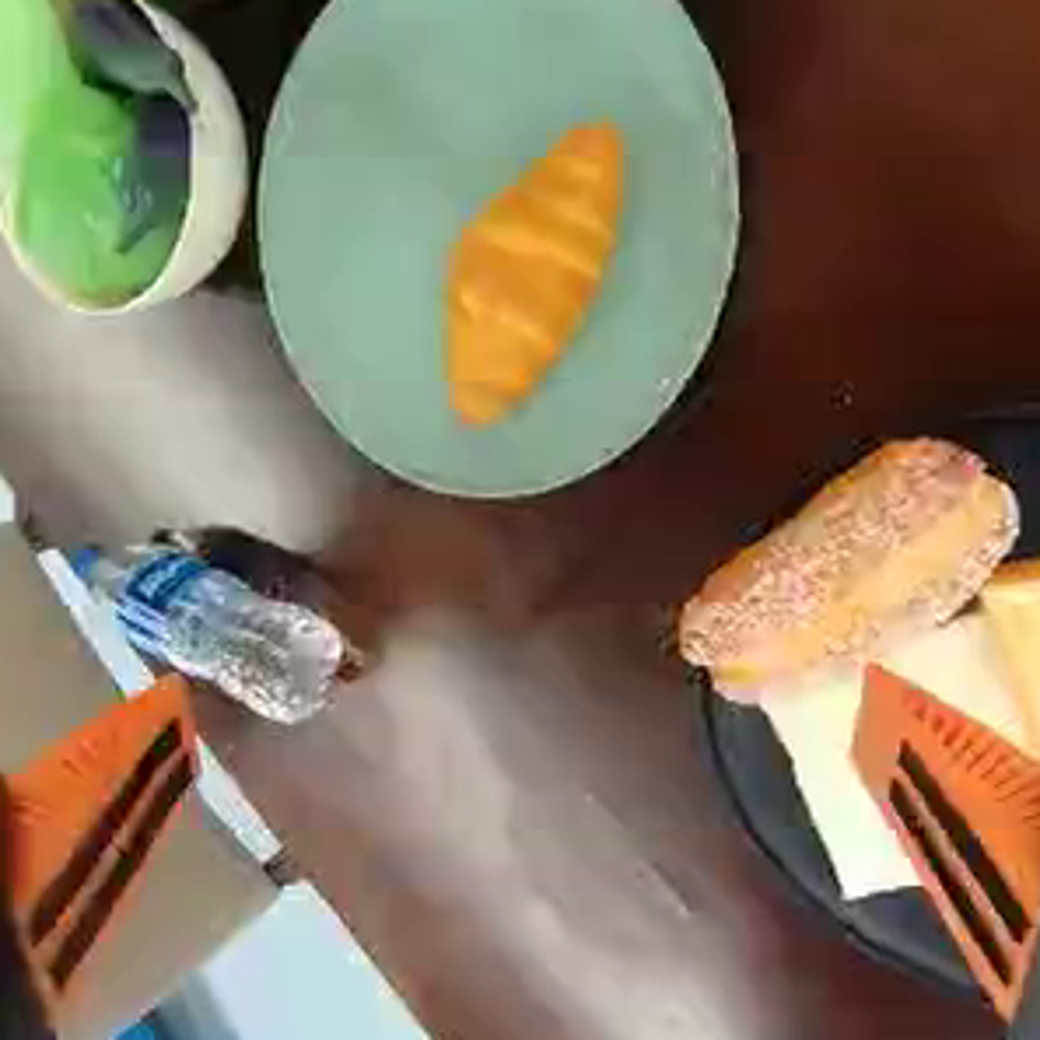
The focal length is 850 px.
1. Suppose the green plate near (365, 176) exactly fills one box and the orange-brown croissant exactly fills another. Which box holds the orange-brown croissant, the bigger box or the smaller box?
the smaller box
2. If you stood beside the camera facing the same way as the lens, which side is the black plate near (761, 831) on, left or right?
right
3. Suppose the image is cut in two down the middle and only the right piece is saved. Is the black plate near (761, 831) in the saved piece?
yes
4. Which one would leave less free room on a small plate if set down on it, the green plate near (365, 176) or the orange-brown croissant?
the green plate
